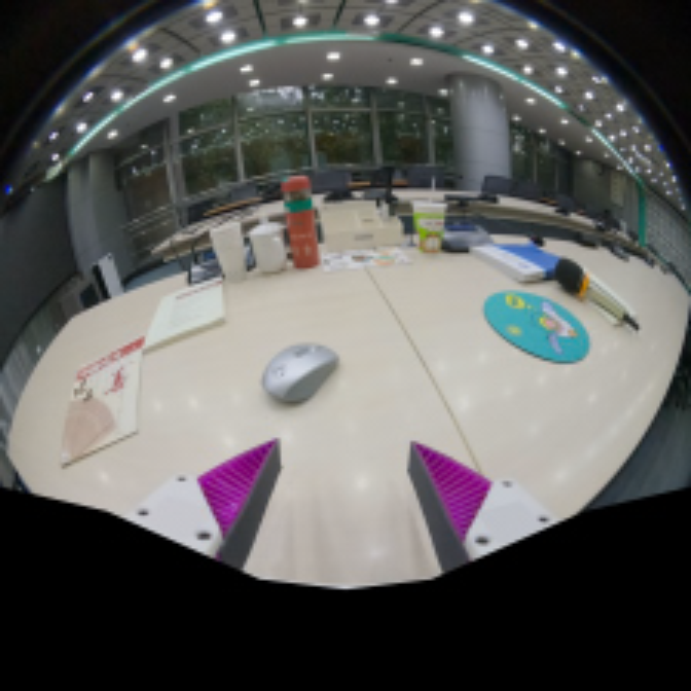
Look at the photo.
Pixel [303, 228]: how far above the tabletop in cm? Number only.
10.0
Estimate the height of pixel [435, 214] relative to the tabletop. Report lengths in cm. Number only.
11.1
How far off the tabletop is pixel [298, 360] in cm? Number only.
3.4
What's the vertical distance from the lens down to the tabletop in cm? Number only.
22.4
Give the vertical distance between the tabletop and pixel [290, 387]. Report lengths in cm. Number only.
2.5
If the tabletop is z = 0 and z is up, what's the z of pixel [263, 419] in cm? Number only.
0.0
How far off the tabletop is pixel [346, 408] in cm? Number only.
0.0
